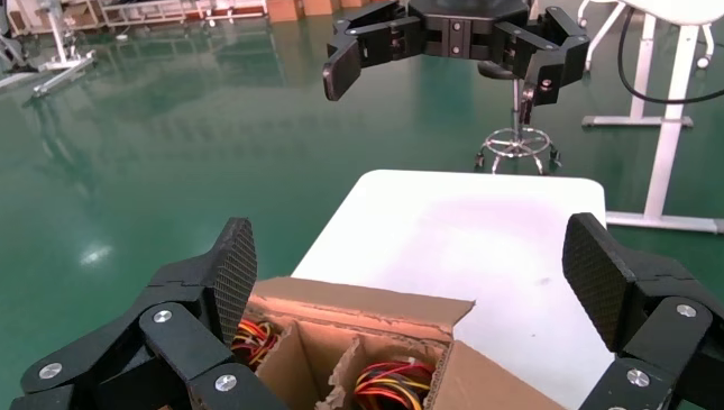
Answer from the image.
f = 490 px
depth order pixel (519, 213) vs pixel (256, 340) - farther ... pixel (519, 213)
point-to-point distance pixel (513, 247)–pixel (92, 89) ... 4489 millimetres
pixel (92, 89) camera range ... 4398 millimetres
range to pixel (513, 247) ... 1006 millimetres
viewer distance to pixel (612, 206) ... 2258 millimetres
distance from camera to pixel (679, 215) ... 2095 millimetres
